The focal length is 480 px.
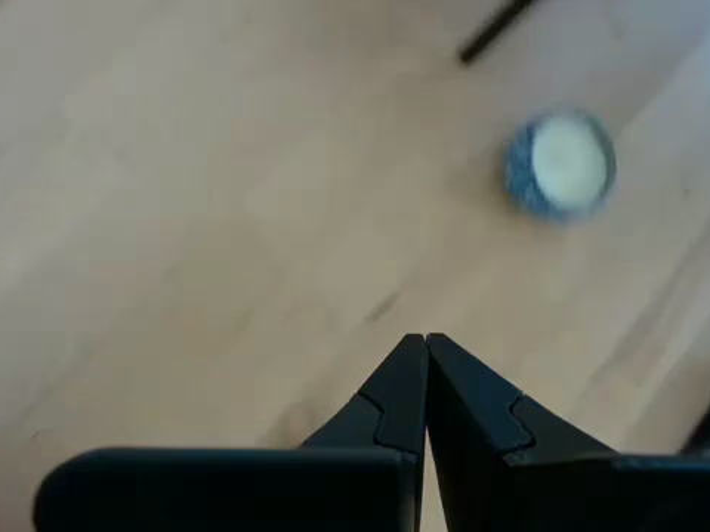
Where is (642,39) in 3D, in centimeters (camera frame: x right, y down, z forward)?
(19.8, -15.6, 31.9)

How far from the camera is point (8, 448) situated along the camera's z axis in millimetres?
230

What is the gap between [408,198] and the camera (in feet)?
0.914

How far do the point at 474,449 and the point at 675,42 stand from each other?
38.1cm

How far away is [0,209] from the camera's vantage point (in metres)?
0.232

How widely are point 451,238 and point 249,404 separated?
14.8 centimetres

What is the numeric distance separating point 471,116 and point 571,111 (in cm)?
7.3

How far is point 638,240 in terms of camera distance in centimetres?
31.5

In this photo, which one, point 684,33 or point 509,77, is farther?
point 684,33

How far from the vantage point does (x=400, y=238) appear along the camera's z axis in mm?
277

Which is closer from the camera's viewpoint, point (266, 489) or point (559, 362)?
point (266, 489)

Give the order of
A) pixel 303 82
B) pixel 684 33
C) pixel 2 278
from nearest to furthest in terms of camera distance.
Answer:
pixel 2 278, pixel 303 82, pixel 684 33

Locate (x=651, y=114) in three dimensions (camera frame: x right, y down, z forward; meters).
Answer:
(0.205, -0.105, 0.319)

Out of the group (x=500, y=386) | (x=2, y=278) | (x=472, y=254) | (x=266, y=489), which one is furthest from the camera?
(x=472, y=254)

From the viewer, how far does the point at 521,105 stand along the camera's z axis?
29.7cm

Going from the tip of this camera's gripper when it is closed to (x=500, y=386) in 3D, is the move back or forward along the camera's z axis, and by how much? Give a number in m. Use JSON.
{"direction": "back", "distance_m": 0.033}

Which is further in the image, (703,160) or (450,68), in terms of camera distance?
(703,160)

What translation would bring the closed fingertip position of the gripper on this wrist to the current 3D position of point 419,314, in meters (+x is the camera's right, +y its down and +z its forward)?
(0.023, 0.008, 0.170)

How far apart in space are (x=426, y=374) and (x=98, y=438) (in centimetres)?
22.0

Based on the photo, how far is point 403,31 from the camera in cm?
28.0

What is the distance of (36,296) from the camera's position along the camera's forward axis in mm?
234

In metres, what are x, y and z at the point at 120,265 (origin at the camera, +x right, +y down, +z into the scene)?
(-0.116, 0.000, 0.243)

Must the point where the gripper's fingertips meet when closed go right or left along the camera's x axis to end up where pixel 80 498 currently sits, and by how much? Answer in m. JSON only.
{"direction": "left", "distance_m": 0.036}

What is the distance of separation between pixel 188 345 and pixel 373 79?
17.9 cm

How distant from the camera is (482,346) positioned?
0.287 m

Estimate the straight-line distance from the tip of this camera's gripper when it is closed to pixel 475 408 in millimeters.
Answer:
40

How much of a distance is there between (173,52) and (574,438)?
10.33 inches
